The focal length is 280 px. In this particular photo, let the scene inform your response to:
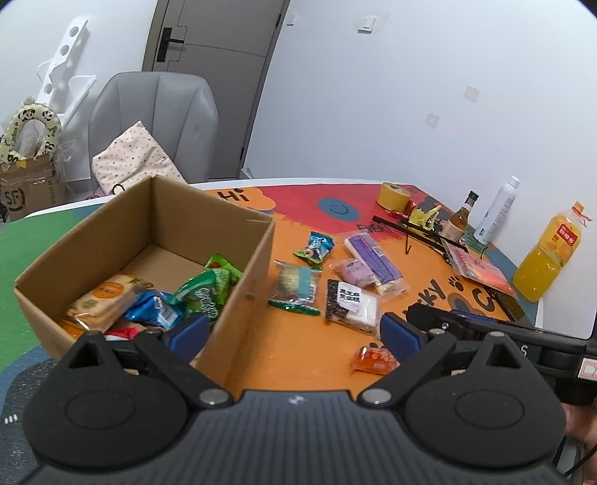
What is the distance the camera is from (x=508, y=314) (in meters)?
0.449

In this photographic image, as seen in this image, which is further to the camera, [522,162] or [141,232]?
[522,162]

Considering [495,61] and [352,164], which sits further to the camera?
[352,164]

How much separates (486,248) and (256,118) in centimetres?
177.4

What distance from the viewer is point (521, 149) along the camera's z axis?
639mm

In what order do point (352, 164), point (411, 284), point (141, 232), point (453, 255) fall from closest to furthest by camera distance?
point (141, 232) < point (411, 284) < point (453, 255) < point (352, 164)

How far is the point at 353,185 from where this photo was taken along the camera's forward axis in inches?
28.69

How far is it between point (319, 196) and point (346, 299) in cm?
33.3

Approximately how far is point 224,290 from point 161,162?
0.775m

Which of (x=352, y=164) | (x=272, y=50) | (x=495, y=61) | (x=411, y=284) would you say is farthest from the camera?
(x=272, y=50)

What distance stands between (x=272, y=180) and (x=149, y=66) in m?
1.447

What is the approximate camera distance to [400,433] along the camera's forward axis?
1.79 inches

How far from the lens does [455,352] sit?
80mm

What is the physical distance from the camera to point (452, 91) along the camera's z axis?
31.07 inches

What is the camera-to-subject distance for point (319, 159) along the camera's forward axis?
145.2cm

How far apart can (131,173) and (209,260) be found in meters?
0.704

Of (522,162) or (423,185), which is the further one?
(423,185)

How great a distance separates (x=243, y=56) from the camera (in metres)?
1.553

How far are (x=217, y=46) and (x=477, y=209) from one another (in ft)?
5.753

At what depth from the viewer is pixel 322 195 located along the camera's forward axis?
61.6 cm

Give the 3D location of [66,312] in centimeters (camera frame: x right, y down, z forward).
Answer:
(-20.0, 5.5, 17.8)

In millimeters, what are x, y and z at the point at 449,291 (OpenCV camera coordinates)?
(286, 78, 458)

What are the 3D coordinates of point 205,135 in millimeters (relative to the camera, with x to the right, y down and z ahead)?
(-310, -394, 873)
